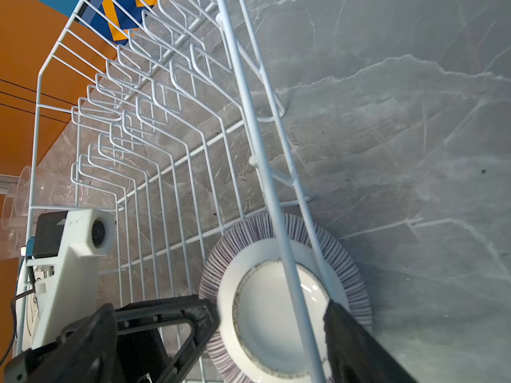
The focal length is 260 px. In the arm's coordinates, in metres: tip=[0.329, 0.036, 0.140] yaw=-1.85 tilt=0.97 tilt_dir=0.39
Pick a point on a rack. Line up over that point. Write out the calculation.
Rack: pixel (183, 162)
Where the gripper would land: (291, 291)
Offset right in the image ≈ -0.169 m
Offset up in the image ≈ 0.108 m
Image right, in the arm's axes = (cos(yaw), sin(yaw)) = (cos(-1.85), sin(-1.85)) = (-0.276, -0.961)
Image up, in the arm's axes = (-sin(yaw), cos(yaw)) = (0.961, -0.276)
Move = offset right × image right + offset up × image up = -0.169 × (-0.276, -0.961) + 0.108 × (0.961, -0.276) = (0.150, 0.133) m
New position = tip + move = (0.329, 0.036) + (0.150, 0.133) = (0.479, 0.169) m
Distance to move = √(0.150² + 0.133²) = 0.200 m
Lined up to begin with (within 0.02 m)? 0.200 ≥ 0.02, so no
